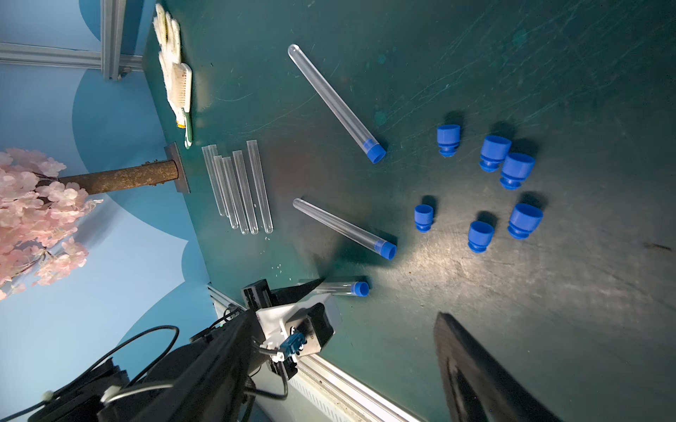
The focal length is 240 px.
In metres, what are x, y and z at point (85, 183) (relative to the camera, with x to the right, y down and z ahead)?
(-0.625, -0.029, 0.584)

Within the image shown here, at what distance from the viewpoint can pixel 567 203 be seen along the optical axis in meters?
0.147

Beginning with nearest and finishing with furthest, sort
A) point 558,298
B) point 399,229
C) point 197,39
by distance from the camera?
point 558,298
point 399,229
point 197,39

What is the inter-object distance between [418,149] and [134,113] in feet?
2.932

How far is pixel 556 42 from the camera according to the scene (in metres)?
0.133

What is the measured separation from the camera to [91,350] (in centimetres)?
66.4

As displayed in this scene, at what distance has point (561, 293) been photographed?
0.160m

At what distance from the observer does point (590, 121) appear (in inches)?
5.19

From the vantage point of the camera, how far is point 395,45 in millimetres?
195

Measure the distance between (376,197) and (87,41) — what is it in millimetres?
860

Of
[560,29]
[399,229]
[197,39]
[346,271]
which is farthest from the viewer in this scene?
[197,39]

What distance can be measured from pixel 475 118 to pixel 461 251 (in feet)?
0.328

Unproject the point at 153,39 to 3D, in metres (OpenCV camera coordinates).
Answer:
(-0.469, -0.372, 0.600)

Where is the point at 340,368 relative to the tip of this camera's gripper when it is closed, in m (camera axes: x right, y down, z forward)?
(0.004, 0.202, 0.280)

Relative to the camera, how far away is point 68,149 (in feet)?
2.115

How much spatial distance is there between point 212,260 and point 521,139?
31.35 inches

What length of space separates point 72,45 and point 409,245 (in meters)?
0.935

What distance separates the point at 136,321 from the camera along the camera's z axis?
72.1 cm

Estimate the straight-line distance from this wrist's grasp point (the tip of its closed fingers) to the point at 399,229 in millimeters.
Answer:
155

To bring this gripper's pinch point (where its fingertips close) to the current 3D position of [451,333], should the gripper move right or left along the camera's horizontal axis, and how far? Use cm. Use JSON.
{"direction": "right", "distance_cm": 4.1}

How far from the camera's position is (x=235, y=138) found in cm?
42.2

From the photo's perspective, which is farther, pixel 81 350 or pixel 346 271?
pixel 81 350

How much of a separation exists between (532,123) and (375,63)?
127mm

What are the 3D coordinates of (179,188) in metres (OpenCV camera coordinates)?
(-0.505, -0.026, 0.753)

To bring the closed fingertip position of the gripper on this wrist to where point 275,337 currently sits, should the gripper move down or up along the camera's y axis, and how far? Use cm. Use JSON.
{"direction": "down", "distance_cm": 8.5}

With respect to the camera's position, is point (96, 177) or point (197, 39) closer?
point (197, 39)

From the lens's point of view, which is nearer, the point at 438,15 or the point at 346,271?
the point at 438,15
